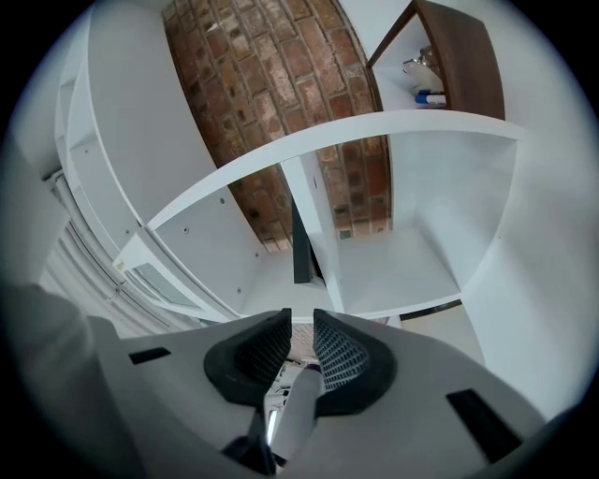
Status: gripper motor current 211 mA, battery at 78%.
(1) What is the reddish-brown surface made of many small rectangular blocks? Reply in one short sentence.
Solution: It is a brick wall.
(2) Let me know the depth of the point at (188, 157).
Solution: 0.239 m
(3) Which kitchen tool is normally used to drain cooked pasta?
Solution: A colander
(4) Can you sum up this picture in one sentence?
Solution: A fisheye view from a gripper shows white, open-fronted shelving against a brick wall, with a dark brown-sided compartment at the upper right.
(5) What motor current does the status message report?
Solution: 211 mA
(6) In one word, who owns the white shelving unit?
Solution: Unknown
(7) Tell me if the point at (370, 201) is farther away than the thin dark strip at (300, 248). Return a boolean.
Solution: True
